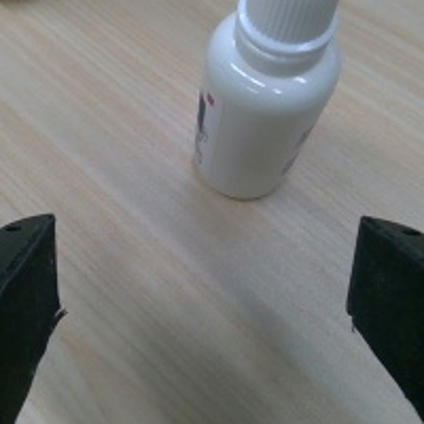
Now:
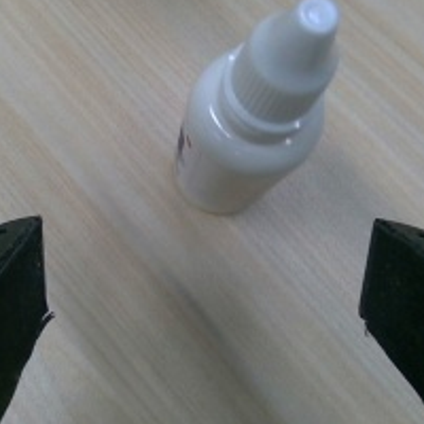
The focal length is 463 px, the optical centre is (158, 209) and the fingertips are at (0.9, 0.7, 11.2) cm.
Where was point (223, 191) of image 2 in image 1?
[248, 158]
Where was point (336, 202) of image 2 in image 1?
[364, 179]
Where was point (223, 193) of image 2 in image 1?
[248, 161]
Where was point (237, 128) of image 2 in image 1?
[256, 61]
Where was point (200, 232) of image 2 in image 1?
[230, 220]
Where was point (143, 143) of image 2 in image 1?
[161, 143]
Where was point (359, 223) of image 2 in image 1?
[393, 200]
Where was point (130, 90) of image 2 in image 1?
[142, 97]
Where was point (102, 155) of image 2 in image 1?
[122, 158]
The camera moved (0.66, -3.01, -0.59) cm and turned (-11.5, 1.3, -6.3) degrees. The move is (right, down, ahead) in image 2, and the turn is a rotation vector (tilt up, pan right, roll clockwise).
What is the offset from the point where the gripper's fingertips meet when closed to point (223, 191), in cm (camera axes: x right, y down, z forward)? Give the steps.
Same point in image 1: (248, 158)
Lens distortion: small
Without the rotation = (248, 158) rotated by (11.5, -1.3, 6.3) degrees = (251, 71)
Disparity in y = 71 - 191 = -120 px
Pixels from centre = 71 - 209 = -138 px
Depth = (focal length * move down - pixels from centre * move ahead) / disparity = (463 * (-3.01) - (-138) * (-0.59)) / (-120) = (-1393.63 - 81.42) / (-120) = -1475.05 / (-120) = 12.3 cm
Right of the camera = (x - centre x) * depth / focal length = (223 - 158) * 12.3 / 463 = 1.7 cm
Down from the camera = (y - centre y) * depth / focal length = (191 - 209) * 12.3 / 463 = -0.5 cm
Offset = (right, down, depth) - fingertips = (1.7, -0.5, 12.3) - (0.9, 0.7, 11.2) = (0.8, -1.2, 1.1) cm
Between the fingers? maybe
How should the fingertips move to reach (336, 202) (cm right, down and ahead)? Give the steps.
Same point in image 1: (364, 179)
Lens distortion: small
Without the rotation = (364, 179) rotated by (11.5, -1.3, 6.3) degrees = (364, 107)
Disparity in y = 107 - 202 = -95 px
Pixels from centre = 107 - 209 = -102 px
Depth = (focal length * move down - pixels from centre * move ahead) / disparity = (463 * (-3.01) - (-102) * (-0.59)) / (-95) = (-1393.63 - 60.18) / (-95) = -1453.81 / (-95) = 15.3 cm
Right of the camera = (x - centre x) * depth / focal length = (336 - 158) * 15.3 / 463 = 5.9 cm
Down from the camera = (y - centre y) * depth / focal length = (202 - 209) * 15.3 / 463 = -0.2 cm
Offset = (right, down, depth) - fingertips = (5.9, -0.2, 15.3) - (0.9, 0.7, 11.2) = (5.0, -0.9, 4.1) cm
Between the fingers? no
